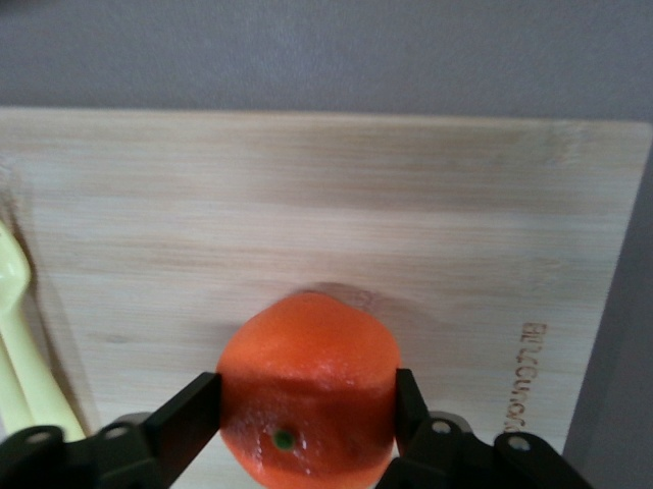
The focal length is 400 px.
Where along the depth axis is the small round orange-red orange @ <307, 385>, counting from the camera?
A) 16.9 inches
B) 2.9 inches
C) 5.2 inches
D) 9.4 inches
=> C
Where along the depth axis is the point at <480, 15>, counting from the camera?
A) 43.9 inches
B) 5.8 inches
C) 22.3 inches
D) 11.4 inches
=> B
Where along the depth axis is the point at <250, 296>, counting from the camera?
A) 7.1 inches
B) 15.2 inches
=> A
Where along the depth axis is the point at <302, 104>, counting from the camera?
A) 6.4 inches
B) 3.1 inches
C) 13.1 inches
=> A
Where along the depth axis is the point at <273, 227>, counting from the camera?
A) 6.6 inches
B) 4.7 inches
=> A
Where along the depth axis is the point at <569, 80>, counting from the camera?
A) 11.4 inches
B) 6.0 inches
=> B
